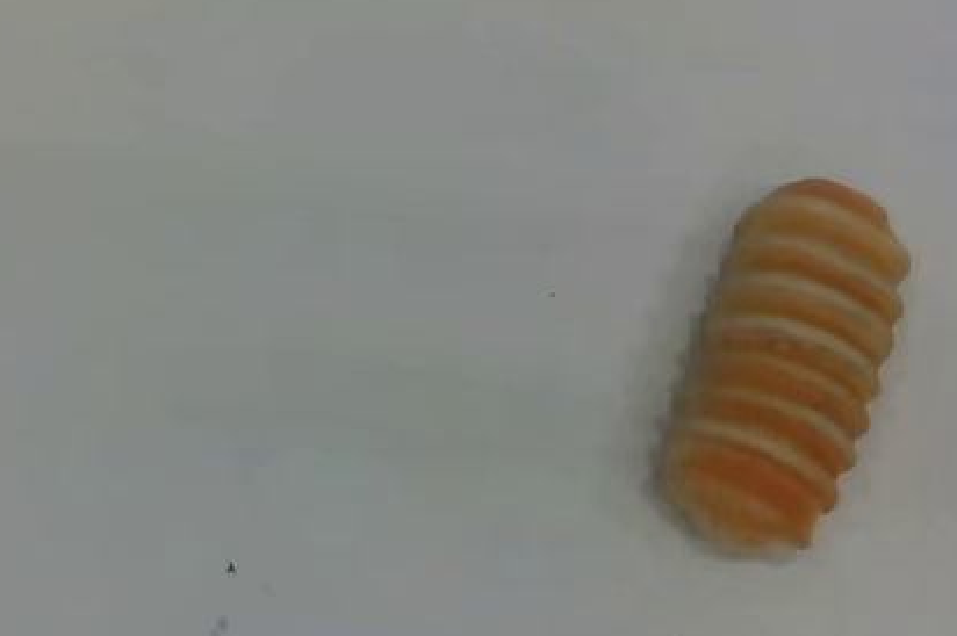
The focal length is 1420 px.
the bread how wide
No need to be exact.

Around 6 cm.

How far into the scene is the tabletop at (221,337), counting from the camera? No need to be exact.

Around 54 cm.

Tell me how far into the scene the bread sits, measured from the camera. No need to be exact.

Around 48 cm.

